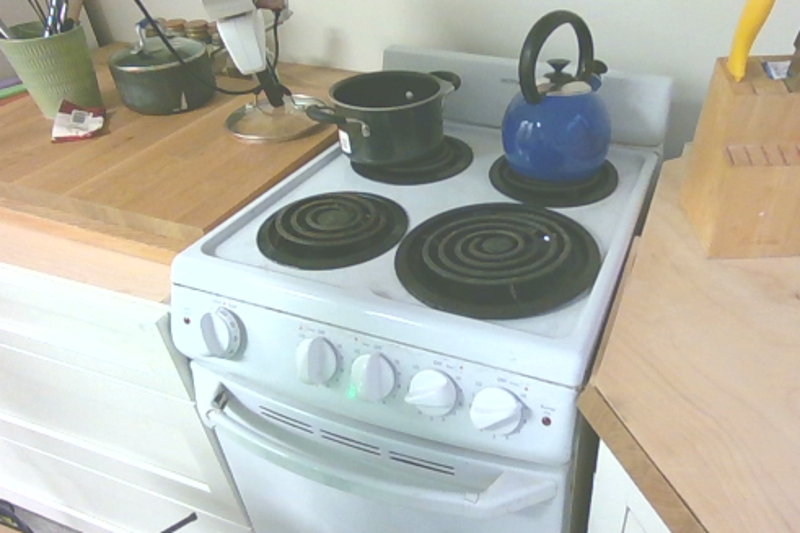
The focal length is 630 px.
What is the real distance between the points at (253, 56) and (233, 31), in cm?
3.9
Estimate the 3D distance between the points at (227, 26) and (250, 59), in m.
0.05
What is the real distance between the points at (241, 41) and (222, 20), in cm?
3.6
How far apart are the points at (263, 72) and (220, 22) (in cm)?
12.2
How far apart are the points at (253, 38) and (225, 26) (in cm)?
3.7
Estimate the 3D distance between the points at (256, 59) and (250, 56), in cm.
0.9
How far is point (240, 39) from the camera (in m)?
0.86
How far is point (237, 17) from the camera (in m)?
0.85
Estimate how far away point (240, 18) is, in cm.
85.1
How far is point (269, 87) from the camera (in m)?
0.99
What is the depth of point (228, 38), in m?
0.85
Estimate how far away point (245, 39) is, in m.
0.86
